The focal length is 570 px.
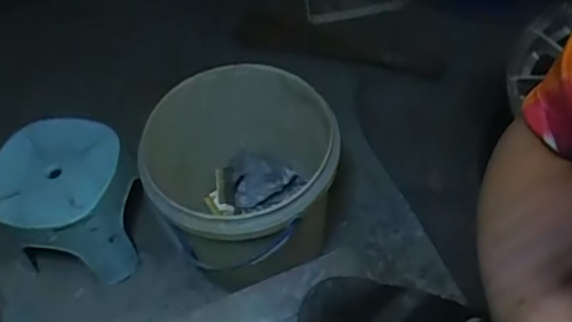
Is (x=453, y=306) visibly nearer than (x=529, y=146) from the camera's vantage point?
No

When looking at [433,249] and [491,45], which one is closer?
[433,249]

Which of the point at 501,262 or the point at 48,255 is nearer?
the point at 501,262

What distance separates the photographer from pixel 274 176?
958mm

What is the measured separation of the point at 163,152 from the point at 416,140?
0.51m

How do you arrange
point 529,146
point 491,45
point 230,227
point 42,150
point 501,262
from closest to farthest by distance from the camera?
point 501,262 < point 529,146 < point 230,227 < point 42,150 < point 491,45

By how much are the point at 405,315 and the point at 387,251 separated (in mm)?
376

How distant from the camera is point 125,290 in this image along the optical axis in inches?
38.73

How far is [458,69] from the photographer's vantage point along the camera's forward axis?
1193 mm

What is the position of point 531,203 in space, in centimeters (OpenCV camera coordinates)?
(12.5, 2.1, 28.9)

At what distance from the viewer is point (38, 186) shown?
90.0 centimetres

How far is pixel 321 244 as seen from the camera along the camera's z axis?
38.83 inches

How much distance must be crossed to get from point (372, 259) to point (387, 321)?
0.36 meters

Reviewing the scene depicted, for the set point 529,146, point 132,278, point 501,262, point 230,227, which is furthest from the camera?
point 132,278

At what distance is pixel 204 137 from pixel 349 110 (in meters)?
0.26

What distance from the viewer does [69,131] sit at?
898 millimetres

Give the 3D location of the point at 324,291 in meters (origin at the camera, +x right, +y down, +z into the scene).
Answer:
(0.041, 0.142, 0.617)

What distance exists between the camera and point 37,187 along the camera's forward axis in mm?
899

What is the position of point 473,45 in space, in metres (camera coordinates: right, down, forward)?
(0.406, -0.251, 1.229)

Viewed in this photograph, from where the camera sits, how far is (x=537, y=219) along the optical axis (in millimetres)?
281

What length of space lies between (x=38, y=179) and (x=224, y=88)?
347mm

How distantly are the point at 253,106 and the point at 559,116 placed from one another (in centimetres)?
59.9

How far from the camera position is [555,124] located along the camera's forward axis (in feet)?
0.99
